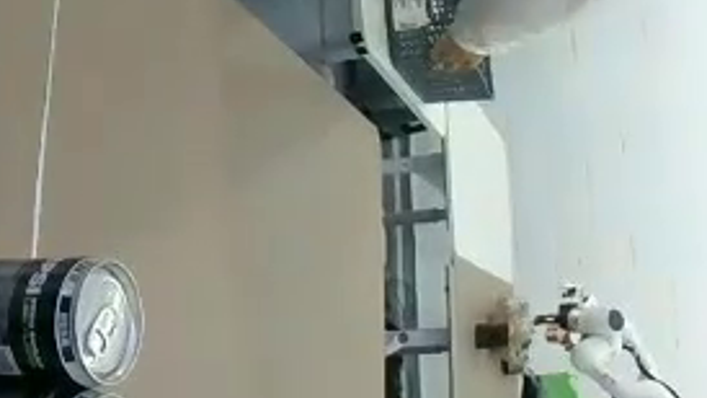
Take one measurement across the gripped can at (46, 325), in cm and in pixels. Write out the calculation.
Real size ≈ 4.8 cm
Edges: (46, 259), (46, 376)
Size in pixels = 376 - 259 = 117 px
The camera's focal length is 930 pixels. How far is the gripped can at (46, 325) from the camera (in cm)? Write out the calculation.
Depth = focal length × real size / size in pixels = 930 × 4.8 / 117 = 38.2 cm
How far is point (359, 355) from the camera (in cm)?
120.1
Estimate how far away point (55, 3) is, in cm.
63.3
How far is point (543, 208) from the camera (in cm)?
434.5
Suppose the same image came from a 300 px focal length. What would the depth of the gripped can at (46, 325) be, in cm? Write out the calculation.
Depth = focal length × real size / size in pixels = 300 × 4.8 / 117 = 12.3 cm
